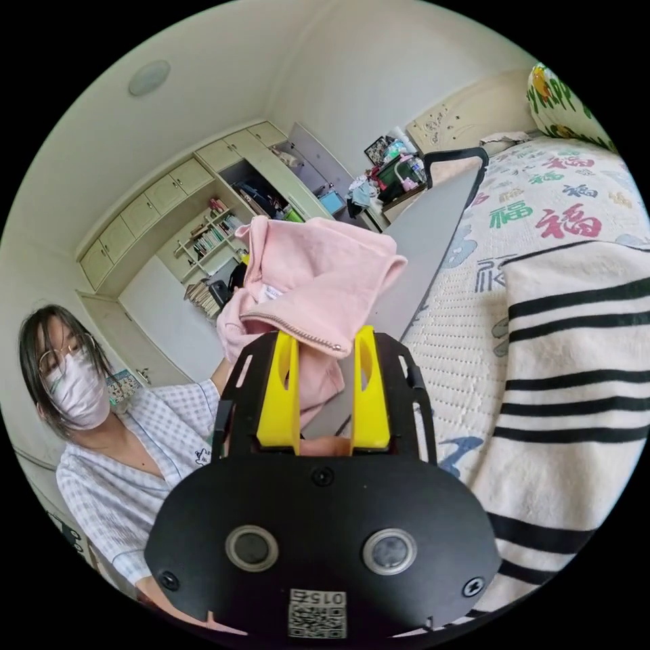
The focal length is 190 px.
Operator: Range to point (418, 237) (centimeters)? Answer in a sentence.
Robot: The distance from the camera to point (418, 237) is 38.5 cm.
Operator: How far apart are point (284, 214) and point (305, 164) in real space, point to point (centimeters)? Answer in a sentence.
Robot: The straight-line distance between point (284, 214) and point (305, 164) is 104.0 cm.
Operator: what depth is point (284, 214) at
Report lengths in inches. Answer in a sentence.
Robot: Point (284, 214) appears at a camera distance of 93.2 in.
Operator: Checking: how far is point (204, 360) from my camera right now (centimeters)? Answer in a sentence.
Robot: In this image, the depth of point (204, 360) is roughly 249.2 cm.
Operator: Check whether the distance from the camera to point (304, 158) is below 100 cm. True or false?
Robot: false
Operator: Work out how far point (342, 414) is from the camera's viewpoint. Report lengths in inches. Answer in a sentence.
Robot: The estimated depth of point (342, 414) from the camera is 6.6 in.
